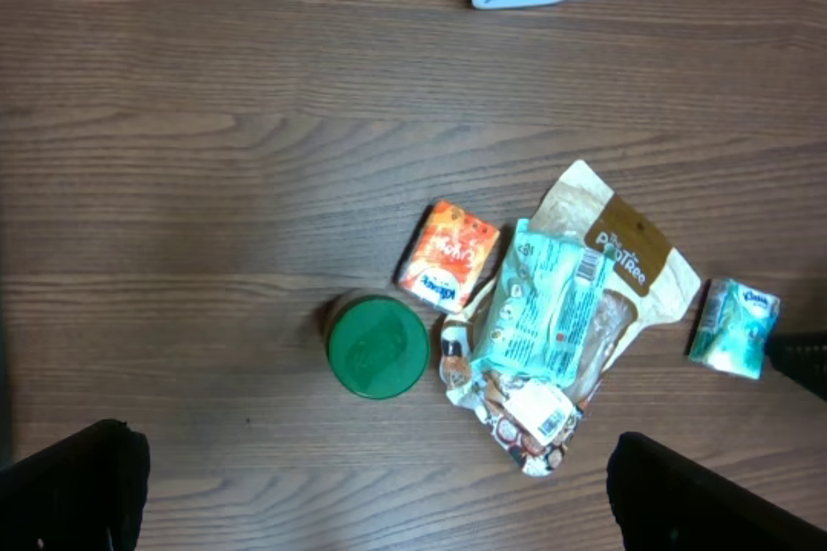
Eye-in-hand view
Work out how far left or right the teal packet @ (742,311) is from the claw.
30.7 centimetres right.

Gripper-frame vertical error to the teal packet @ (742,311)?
13.5 centimetres down.

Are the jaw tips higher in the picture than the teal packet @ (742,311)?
No.

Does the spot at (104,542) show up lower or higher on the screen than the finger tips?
Lower.

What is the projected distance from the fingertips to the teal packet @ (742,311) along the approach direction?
About 28.7 centimetres.

